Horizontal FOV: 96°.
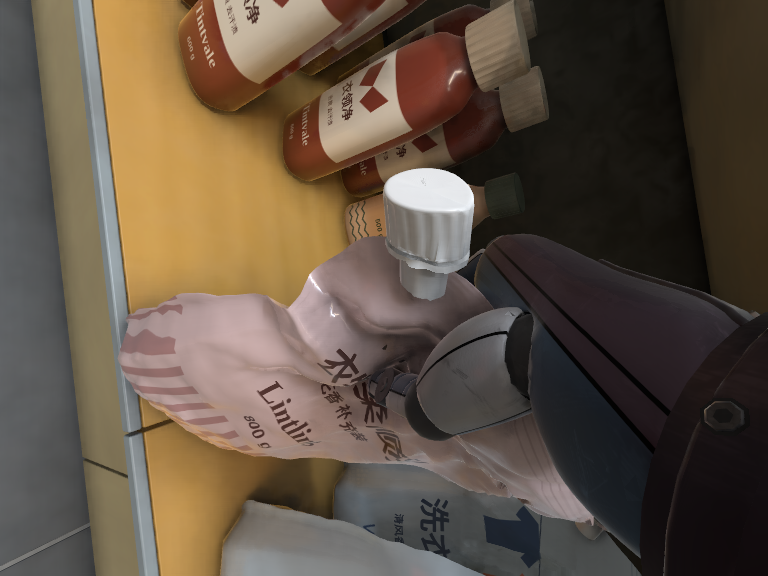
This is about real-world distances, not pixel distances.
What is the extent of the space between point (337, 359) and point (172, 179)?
0.214 meters

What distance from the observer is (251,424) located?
0.187m

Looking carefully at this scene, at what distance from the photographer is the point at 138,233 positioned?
0.236 metres

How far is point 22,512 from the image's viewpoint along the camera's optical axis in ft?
0.852

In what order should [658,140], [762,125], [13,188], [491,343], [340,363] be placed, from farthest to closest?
[658,140] > [13,188] > [762,125] > [340,363] > [491,343]

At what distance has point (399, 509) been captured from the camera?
307 millimetres

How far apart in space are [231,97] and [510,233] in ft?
1.245

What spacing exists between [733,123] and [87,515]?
58.5 cm

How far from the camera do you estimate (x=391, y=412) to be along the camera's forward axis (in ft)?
0.505

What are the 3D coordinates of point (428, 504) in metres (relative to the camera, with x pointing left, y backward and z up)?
(-0.038, -0.297, -0.185)

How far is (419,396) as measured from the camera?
96 mm

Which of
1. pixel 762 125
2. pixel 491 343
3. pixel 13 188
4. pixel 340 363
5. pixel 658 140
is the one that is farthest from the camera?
pixel 658 140

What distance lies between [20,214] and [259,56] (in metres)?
0.233

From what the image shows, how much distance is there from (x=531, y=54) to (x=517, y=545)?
55.8 cm

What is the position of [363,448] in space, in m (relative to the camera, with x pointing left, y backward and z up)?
(0.011, -0.190, -0.088)

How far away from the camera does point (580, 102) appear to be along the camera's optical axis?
0.440 meters

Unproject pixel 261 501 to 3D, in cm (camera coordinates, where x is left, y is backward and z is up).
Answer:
(10.1, -28.6, -17.5)

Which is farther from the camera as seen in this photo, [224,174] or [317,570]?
[224,174]

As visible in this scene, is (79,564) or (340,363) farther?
(79,564)

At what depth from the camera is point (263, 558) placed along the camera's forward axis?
0.742 feet

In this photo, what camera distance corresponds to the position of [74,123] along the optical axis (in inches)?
10.27

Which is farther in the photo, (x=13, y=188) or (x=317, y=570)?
(x=13, y=188)

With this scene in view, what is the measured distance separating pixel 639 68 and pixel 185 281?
20.99 inches
